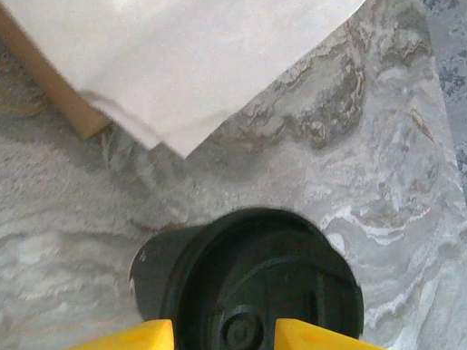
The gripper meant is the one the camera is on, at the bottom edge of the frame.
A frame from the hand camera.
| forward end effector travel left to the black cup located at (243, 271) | 3.6 cm. |
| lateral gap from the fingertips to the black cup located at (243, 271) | 0.7 cm right. |
